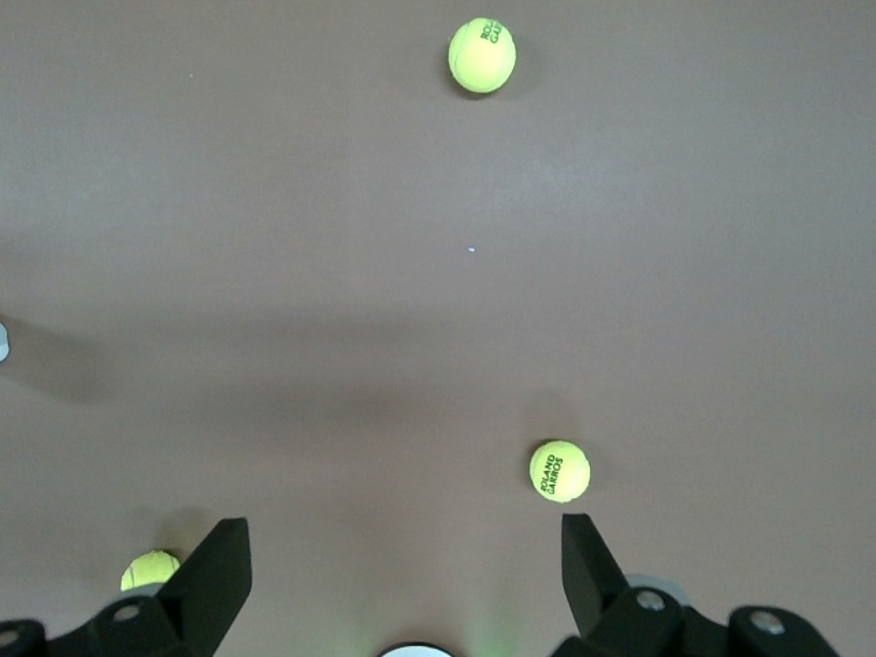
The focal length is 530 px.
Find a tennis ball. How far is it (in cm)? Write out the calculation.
Position in the image: (482, 55)
Opposite edges: (449, 55), (515, 55)
Size in pixels = 515 - 449 = 66 px
Real size ≈ 6.5 cm
Distance = focal length × real size / size in pixels = 530 × 6.5 / 66 = 52.2 cm
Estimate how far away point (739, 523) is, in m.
0.658
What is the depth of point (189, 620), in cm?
11.6
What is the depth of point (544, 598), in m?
0.683
